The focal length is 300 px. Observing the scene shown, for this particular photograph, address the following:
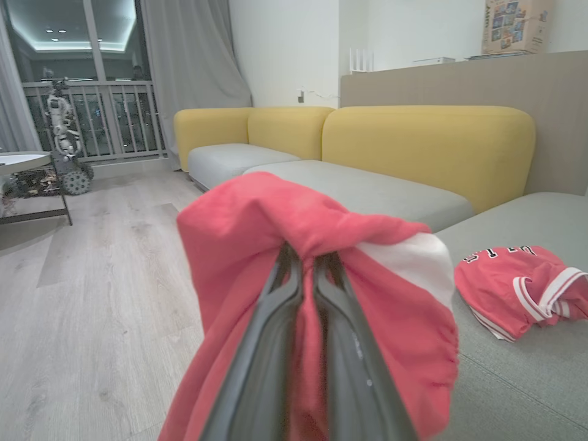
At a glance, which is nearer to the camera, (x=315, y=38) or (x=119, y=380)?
(x=119, y=380)

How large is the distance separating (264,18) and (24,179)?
8.605 ft

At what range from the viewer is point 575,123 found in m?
1.001

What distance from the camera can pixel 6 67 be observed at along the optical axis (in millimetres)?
2633

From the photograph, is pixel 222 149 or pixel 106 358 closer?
pixel 106 358

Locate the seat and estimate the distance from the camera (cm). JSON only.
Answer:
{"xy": [569, 367], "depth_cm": 37.5}

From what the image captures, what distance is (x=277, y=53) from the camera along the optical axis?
2807mm

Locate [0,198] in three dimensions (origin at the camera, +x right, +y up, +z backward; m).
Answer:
(-2.199, 0.167, -2.298)

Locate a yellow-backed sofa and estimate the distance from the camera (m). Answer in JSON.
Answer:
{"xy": [434, 147], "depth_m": 1.273}

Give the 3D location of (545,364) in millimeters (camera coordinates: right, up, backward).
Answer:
(350, -202, -388)

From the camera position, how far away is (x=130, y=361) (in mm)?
909

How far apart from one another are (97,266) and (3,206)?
65.23 inches

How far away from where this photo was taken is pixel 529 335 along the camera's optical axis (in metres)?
0.427

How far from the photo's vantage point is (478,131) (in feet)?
3.602

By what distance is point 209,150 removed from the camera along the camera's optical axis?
7.993ft

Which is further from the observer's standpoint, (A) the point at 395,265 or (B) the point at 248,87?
(B) the point at 248,87

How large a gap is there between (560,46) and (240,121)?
243.6 centimetres

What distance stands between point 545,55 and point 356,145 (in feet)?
3.100

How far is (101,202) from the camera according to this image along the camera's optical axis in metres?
2.463

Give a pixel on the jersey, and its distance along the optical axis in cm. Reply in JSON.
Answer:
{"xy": [523, 288], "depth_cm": 41.0}
